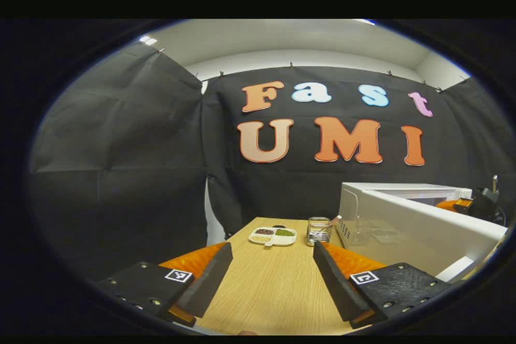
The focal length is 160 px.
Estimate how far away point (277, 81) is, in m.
0.890
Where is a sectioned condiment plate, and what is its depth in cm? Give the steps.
Pixel: (266, 238)
Opposite edges: (248, 237), (296, 237)
Apparent span = 296 - 248 = 48 px
Real span ~ 16.8 cm
Distance from the camera = focal length * real span / apparent span = 160 * 16.8 / 48 = 56.0 cm
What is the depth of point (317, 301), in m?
0.233
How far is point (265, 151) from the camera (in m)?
0.902
